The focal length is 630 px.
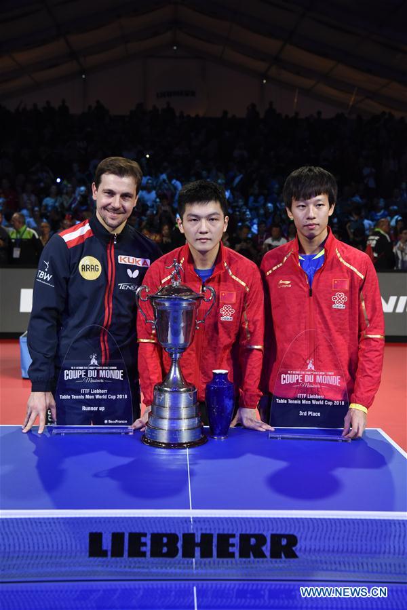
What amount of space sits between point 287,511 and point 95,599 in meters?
0.52

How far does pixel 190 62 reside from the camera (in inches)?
812

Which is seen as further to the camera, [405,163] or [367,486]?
[405,163]

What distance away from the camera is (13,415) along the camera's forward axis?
16.5 ft

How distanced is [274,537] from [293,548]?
62 mm

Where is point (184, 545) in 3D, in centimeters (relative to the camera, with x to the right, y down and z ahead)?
(-5, 61, 160)

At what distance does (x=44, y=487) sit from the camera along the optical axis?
1.75 m

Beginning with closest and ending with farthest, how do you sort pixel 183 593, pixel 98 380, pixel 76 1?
pixel 183 593 < pixel 98 380 < pixel 76 1

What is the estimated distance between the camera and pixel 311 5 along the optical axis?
42.5 ft

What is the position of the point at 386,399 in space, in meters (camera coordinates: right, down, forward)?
(1.67, 0.87, 5.77)

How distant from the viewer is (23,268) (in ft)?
28.2

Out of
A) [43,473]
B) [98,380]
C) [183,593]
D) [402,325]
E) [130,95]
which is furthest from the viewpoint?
[130,95]

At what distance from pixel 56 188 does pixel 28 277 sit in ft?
16.2

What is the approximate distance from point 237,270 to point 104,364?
640mm

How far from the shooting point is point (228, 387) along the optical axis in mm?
2217

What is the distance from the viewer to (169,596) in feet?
5.13

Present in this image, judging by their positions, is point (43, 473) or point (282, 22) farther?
point (282, 22)

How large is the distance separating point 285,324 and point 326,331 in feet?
0.54

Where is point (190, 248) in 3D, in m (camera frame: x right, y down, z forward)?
(-0.05, -0.23, 2.56)

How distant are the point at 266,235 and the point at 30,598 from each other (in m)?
10.1

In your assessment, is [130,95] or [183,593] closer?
[183,593]

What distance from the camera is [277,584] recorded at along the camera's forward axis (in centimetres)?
159

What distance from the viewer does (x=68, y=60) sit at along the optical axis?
17.9 meters
